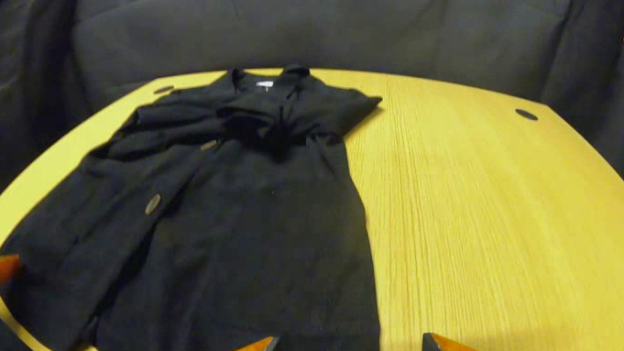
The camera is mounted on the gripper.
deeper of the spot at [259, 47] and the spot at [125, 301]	spot at [259, 47]
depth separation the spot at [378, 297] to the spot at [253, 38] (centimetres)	57
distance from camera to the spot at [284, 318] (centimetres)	16
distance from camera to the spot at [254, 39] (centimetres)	75
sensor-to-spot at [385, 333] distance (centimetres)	16
